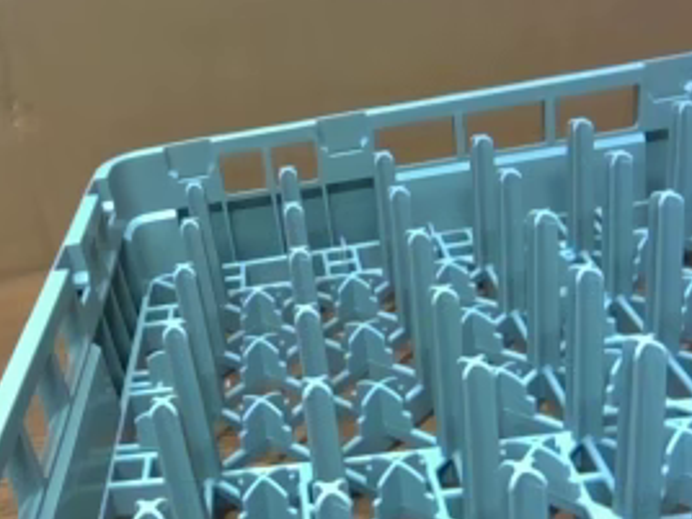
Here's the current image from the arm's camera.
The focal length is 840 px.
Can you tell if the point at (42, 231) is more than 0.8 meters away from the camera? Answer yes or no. No.
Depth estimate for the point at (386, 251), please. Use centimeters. 52.4
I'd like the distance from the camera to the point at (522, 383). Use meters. 0.389
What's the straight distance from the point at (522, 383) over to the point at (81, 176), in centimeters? 34.9
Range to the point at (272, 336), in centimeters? 45.8
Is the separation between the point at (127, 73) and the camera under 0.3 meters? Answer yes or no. No.
